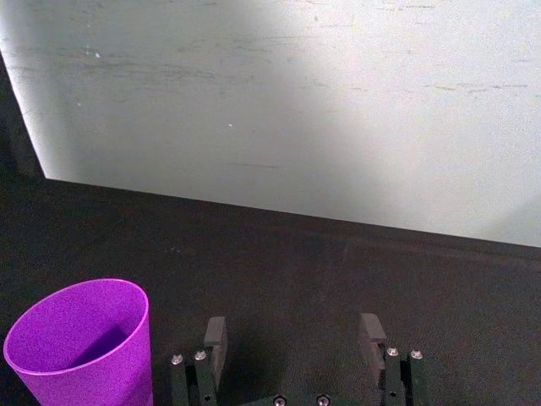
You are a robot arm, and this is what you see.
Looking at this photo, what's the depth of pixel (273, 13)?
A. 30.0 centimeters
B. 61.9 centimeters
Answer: B. 61.9 centimeters
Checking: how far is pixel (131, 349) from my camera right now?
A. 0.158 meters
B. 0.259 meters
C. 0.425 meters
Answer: A. 0.158 meters
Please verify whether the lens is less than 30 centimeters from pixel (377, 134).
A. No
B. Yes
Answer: A. No
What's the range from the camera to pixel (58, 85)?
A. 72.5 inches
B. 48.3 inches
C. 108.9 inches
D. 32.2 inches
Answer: D. 32.2 inches
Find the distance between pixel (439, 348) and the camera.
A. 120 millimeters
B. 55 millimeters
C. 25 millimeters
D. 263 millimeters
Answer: D. 263 millimeters
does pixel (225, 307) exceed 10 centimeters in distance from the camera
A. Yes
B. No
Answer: A. Yes
